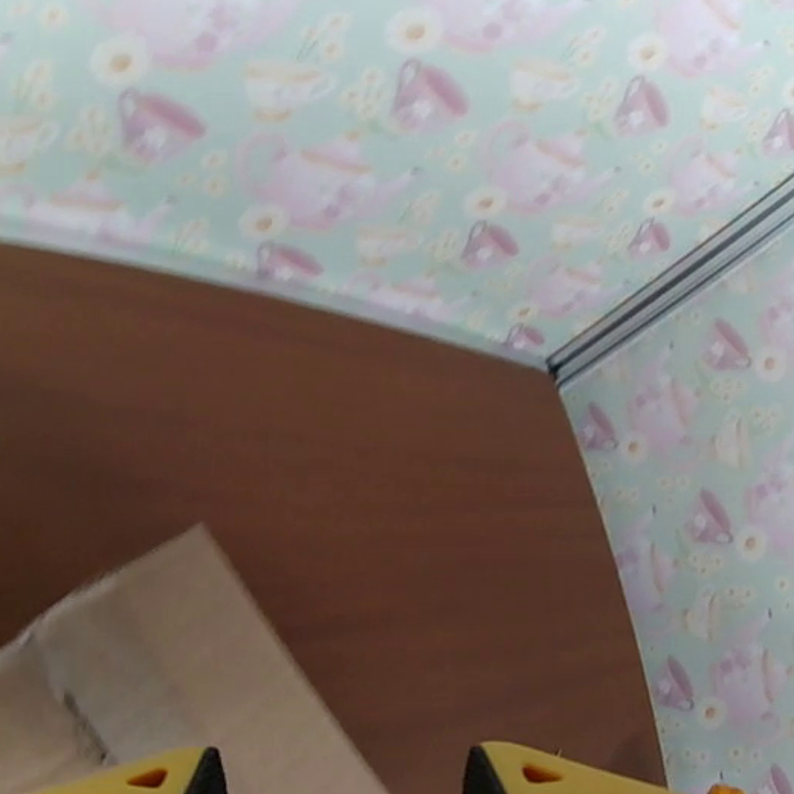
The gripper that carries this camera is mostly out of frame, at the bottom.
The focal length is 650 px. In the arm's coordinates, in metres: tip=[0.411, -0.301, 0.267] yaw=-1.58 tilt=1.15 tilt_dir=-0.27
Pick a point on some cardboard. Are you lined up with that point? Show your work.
Cardboard: at (159, 658)
Going straight down, the gripper lands at: (90, 787)
Error right in the image ≈ -0.010 m (measured parallel to the ground, though from here the point appears right of the landing spot)
Error up in the image ≈ 0.035 m
Image right, in the arm's axes = (cos(yaw), sin(yaw)) = (cos(-1.58), sin(-1.58)) = (-0.009, -1.000)
Image up, in the arm's axes = (-sin(yaw), cos(yaw)) = (1.000, -0.009)
Move = error right × image right + error up × image up = -0.010 × (-0.009, -1.000) + 0.035 × (1.000, -0.009) = (0.035, 0.010) m
Goal = tip + move = (0.411, -0.301) + (0.035, 0.010) = (0.446, -0.291) m
Length of the move = √(0.035² + 0.010²) = 0.036 m
Lined up (within 0.02 m)? 0.036 ≥ 0.02, so no
